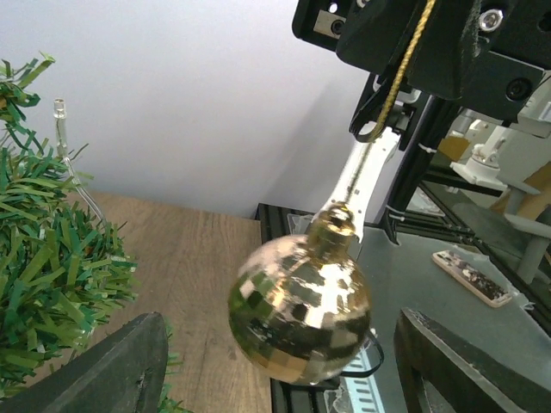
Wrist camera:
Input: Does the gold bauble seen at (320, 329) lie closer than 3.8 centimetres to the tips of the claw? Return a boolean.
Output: True
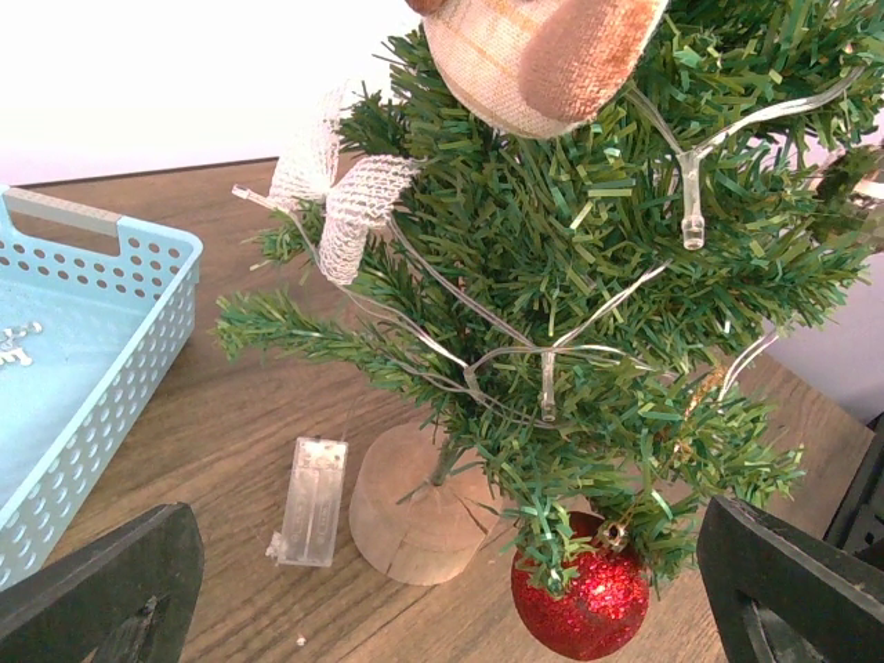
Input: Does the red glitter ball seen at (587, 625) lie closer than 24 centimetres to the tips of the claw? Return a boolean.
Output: True
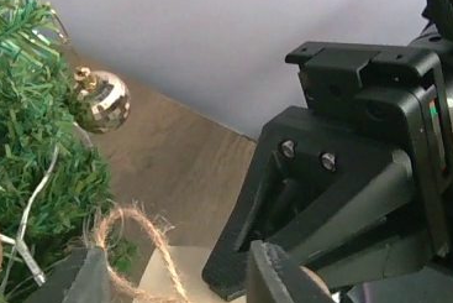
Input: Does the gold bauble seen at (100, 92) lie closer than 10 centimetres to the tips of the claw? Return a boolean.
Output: False
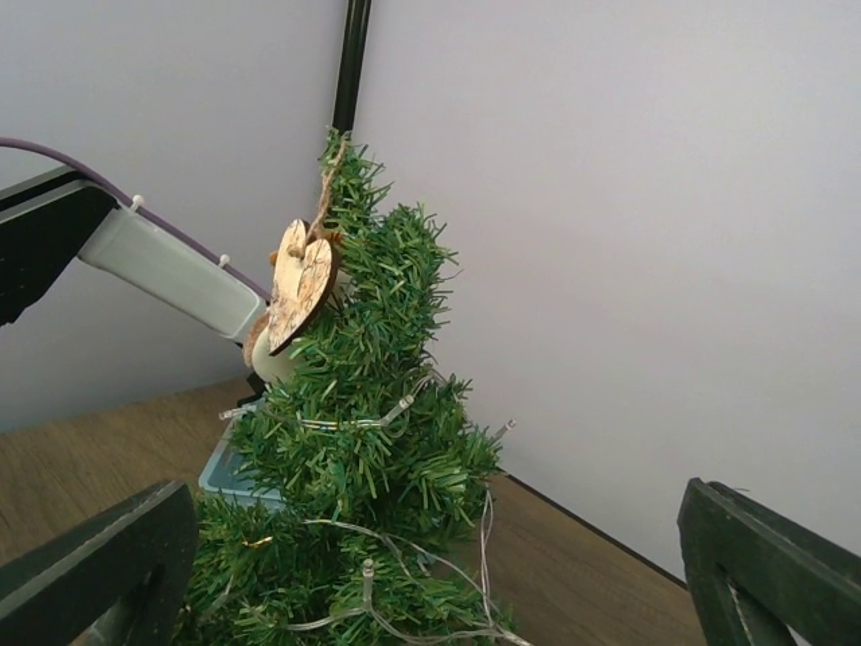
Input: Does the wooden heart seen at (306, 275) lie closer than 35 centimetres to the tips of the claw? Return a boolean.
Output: True
